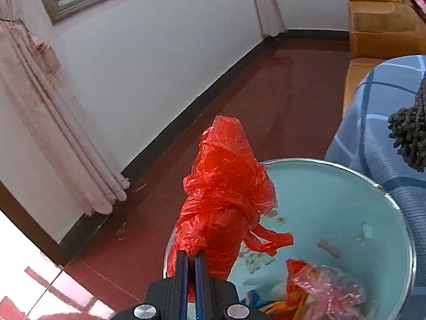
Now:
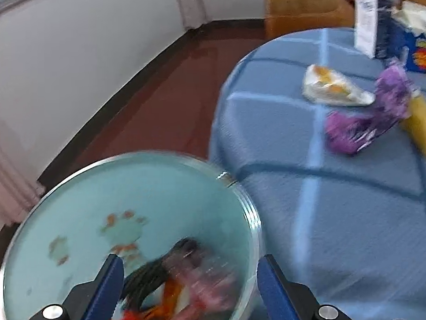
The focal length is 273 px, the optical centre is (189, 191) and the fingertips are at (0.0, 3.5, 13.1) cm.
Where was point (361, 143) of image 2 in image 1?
out of view
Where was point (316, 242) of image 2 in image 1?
out of view
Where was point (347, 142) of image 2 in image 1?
out of view
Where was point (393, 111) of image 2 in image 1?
out of view
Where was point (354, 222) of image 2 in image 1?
out of view
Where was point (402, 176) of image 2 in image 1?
out of view
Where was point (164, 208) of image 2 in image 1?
[306, 211]
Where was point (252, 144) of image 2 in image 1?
[395, 162]
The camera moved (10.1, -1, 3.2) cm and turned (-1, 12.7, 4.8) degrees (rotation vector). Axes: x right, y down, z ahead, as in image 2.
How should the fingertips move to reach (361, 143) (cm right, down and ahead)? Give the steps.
In image 1: out of view, so can't triangulate
Depth ≈ 18.8 cm
Right of the camera ≈ 14.0 cm
Down from the camera ≈ -3.9 cm
From the fingertips = (right, down, depth) − fingertips = (14.0, -3.9, 18.8) − (0.0, 3.5, 13.1) = (14.0, -7.4, 5.7) cm
Is that point where the fingertips would close? no
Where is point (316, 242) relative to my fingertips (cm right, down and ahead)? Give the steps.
In image 1: out of view, so can't triangulate
Depth ≈ 15.4 cm
Right of the camera ≈ 7.8 cm
Down from the camera ≈ 3.1 cm
From the fingertips = (right, down, depth) − fingertips = (7.8, 3.1, 15.4) − (0.0, 3.5, 13.1) = (7.8, -0.4, 2.3) cm
Is that point where the fingertips would close? no
